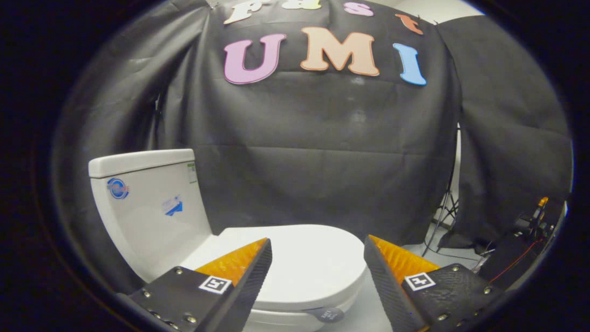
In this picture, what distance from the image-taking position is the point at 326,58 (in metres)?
0.643

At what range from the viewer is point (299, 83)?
2.211 feet

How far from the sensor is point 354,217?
682mm

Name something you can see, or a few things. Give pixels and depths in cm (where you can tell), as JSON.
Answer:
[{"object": "toilet lid", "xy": [309, 266]}, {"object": "black cloth wall", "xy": [347, 150], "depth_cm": 67.0}, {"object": "tripod", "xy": [444, 210]}, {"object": "tank", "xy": [150, 204]}]

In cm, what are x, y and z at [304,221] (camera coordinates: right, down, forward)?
(3.4, 26.3, 70.5)

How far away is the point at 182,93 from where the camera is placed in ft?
2.120

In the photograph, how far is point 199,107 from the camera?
70.2cm

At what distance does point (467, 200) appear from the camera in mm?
642

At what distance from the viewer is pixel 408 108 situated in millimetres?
631

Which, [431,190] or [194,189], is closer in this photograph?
[194,189]

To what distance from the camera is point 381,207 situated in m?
0.672

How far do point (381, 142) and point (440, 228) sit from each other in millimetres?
996

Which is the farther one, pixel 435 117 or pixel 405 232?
pixel 405 232

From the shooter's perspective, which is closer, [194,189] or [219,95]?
[194,189]

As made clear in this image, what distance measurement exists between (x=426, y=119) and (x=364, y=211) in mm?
568

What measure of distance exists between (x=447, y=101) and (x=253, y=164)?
1.003 metres

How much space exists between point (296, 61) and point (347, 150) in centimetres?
50.8

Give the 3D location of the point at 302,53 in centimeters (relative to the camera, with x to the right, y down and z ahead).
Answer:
(0.9, -58.7, 64.8)
